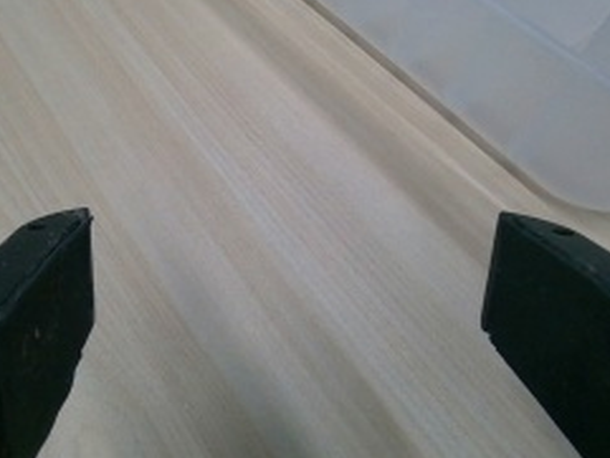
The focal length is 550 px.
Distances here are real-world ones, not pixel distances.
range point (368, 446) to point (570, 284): 7.1 centimeters
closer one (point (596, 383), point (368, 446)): point (596, 383)
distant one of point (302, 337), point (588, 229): point (588, 229)
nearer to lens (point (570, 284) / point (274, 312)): point (570, 284)
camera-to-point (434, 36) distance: 16.4 centimeters
